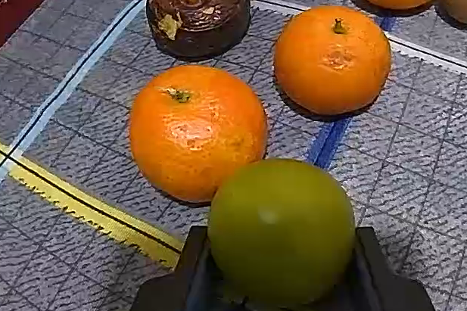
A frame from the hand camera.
Q1. In terms of depth, which comes first from the camera: the mandarin @ (197, 123) or the green tomato @ (281, 219)?
A1. The green tomato

Q2. Please work out how wide the green tomato @ (281, 219) is.
A2. 1.3 inches

